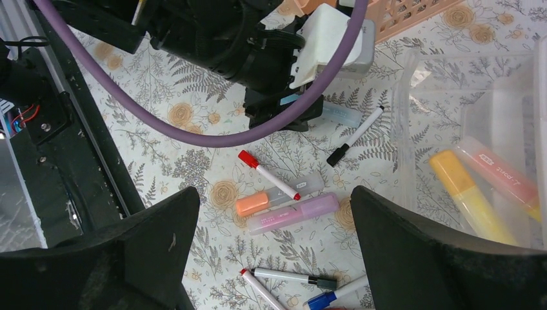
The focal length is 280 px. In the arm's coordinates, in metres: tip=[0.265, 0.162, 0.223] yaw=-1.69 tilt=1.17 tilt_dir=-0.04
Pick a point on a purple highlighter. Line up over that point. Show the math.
Purple highlighter: at (322, 205)
Spot straight below the gripper: (308, 220)
Error right in the picture: about 0.018 m
Error up in the picture: about 0.017 m
Picture right, in the arm's axes = (cos(yaw), sin(yaw)) = (cos(-1.69), sin(-1.69)) = (-0.119, -0.993)
Picture up, in the arm's axes = (-sin(yaw), cos(yaw)) = (0.993, -0.119)
Move = error right * picture right + error up * picture up = 0.018 * (-0.119, -0.993) + 0.017 * (0.993, -0.119) = (0.015, -0.020) m
Goal = tip + move = (0.265, 0.162) + (0.015, -0.020) = (0.280, 0.142) m
Distance to move = sqrt(0.015^2 + (-0.020)^2) = 0.025 m
Lined up to begin with (within 0.02 m)? 0.025 >= 0.02, so no
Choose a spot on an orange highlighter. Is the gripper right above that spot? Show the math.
Orange highlighter: at (487, 224)
Spot straight below the gripper: (308, 220)
Error right in the picture: about 0.162 m
Error up in the picture: about -0.013 m
Picture right, in the arm's axes = (cos(yaw), sin(yaw)) = (cos(-1.69), sin(-1.69)) = (-0.119, -0.993)
Picture up, in the arm's axes = (-sin(yaw), cos(yaw)) = (0.993, -0.119)
Move = error right * picture right + error up * picture up = 0.162 * (-0.119, -0.993) + (-0.013) * (0.993, -0.119) = (-0.032, -0.159) m
Goal = tip + move = (0.265, 0.162) + (-0.032, -0.159) = (0.233, 0.003) m
Distance to move = sqrt((-0.032)^2 + (-0.159)^2) = 0.162 m
Lined up (within 0.02 m)? 0.162 >= 0.02, so no
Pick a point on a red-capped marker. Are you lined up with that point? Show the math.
Red-capped marker: at (246, 156)
Spot straight below the gripper: (308, 220)
Error right in the picture: about -0.080 m
Error up in the picture: about 0.085 m
Picture right, in the arm's axes = (cos(yaw), sin(yaw)) = (cos(-1.69), sin(-1.69)) = (-0.119, -0.993)
Picture up, in the arm's axes = (-sin(yaw), cos(yaw)) = (0.993, -0.119)
Move = error right * picture right + error up * picture up = -0.080 * (-0.119, -0.993) + 0.085 * (0.993, -0.119) = (0.094, 0.069) m
Goal = tip + move = (0.265, 0.162) + (0.094, 0.069) = (0.359, 0.231) m
Distance to move = sqrt(0.094^2 + 0.069^2) = 0.117 m
Lined up (within 0.02 m)? 0.117 >= 0.02, so no
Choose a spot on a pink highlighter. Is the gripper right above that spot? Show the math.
Pink highlighter: at (509, 182)
Spot straight below the gripper: (308, 220)
Error right in the picture: about 0.185 m
Error up in the picture: about 0.022 m
Picture right, in the arm's axes = (cos(yaw), sin(yaw)) = (cos(-1.69), sin(-1.69)) = (-0.119, -0.993)
Picture up, in the arm's axes = (-sin(yaw), cos(yaw)) = (0.993, -0.119)
Move = error right * picture right + error up * picture up = 0.185 * (-0.119, -0.993) + 0.022 * (0.993, -0.119) = (0.000, -0.186) m
Goal = tip + move = (0.265, 0.162) + (0.000, -0.186) = (0.265, -0.024) m
Distance to move = sqrt(0.000^2 + (-0.186)^2) = 0.186 m
Lined up (within 0.02 m)? 0.186 >= 0.02, so no
